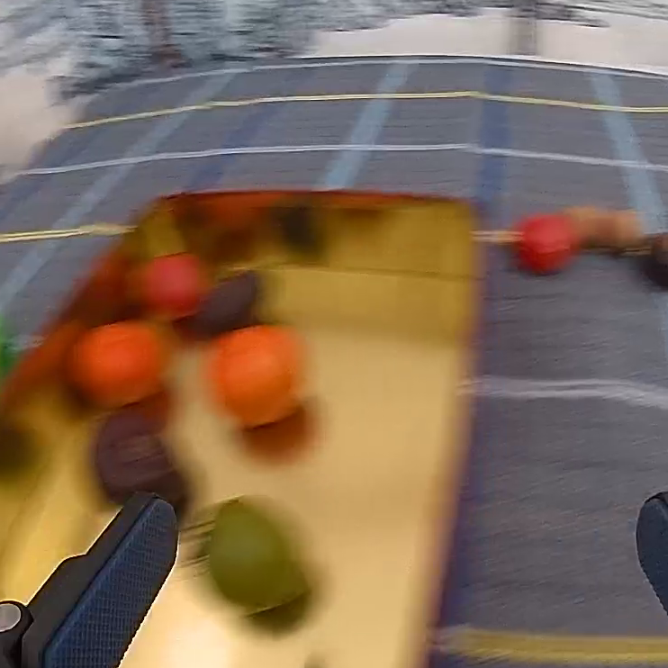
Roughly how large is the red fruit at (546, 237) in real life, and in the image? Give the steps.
Physical size ≈ 3.1 cm
Opposite edges: (546, 214), (546, 273)
Size in pixels = 273 - 214 = 59 px
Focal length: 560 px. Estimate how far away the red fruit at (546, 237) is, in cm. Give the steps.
Distance = focal length × physical size / size in pixels = 560 × 3.1 / 59 = 29.4 cm
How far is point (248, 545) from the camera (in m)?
0.155
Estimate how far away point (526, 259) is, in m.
0.279
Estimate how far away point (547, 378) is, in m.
0.239
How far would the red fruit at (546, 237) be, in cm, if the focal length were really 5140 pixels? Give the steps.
Distance = focal length × physical size / size in pixels = 5140 × 3.1 / 59 = 270.1 cm
